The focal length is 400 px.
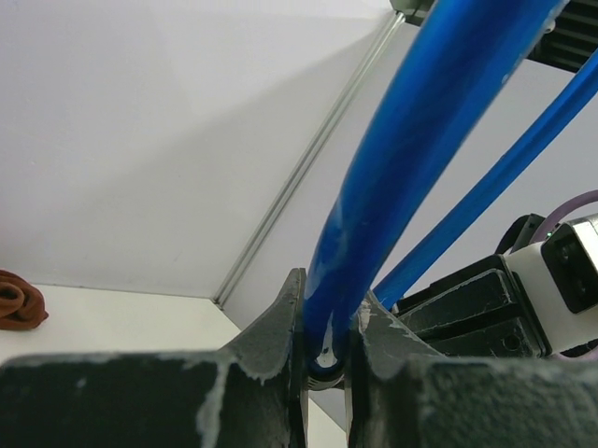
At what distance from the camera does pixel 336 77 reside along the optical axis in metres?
1.071

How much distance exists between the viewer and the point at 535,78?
87.7 centimetres

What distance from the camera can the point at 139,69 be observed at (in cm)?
71.1

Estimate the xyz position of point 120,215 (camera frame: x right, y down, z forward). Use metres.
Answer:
(-0.348, -0.017, 0.822)

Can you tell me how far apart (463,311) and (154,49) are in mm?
689

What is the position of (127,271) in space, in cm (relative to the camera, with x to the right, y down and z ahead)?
(-36.6, 10.2, 90.0)

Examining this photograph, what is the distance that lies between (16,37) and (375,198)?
0.688 m

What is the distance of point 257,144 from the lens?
987 millimetres

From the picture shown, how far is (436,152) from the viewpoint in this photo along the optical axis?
0.063 metres

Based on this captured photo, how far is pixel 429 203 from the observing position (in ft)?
3.071

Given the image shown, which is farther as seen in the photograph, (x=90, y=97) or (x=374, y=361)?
(x=90, y=97)

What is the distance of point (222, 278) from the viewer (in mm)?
1140

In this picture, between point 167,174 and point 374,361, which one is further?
point 167,174

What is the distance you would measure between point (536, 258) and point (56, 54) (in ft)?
2.242

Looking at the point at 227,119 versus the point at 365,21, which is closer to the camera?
the point at 227,119

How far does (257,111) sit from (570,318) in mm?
832

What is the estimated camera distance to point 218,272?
1.115 m

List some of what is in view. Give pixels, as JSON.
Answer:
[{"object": "blue cable lock", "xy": [400, 150]}]
